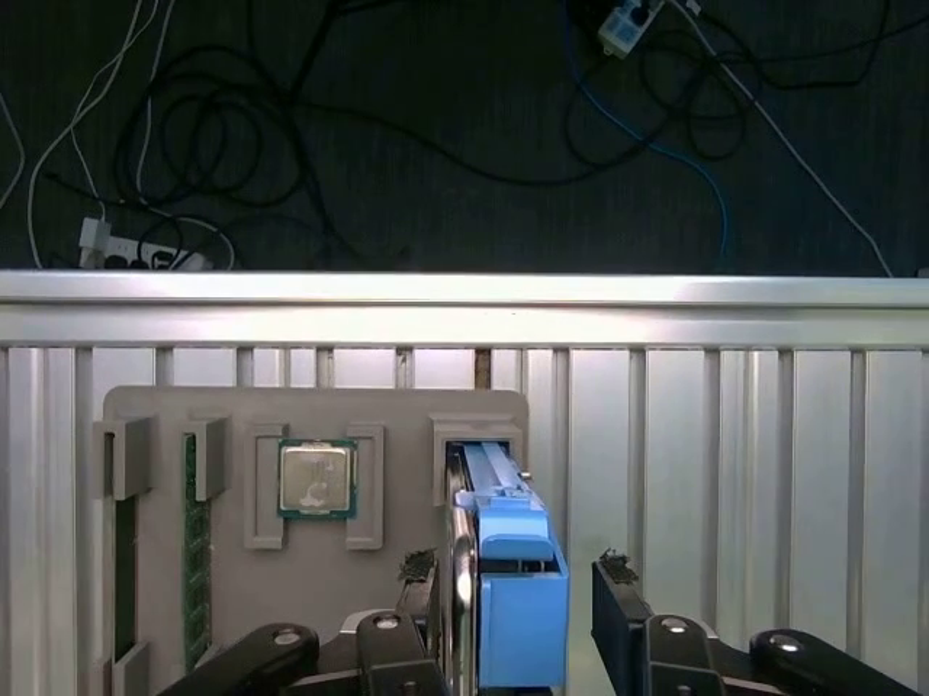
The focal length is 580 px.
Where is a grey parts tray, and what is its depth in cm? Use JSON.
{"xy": [276, 569], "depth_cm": 27.8}
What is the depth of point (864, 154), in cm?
114.7
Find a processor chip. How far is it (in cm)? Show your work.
Pixel: (317, 467)
Endpoints: (279, 478), (354, 478)
Size in pixels = 354 - 279 = 75 px
True size ≈ 3.5 cm
Distance = focal length × true size / size in pixels = 580 × 3.5 / 75 = 27.1 cm
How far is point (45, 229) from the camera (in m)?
1.08
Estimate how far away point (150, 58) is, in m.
1.08
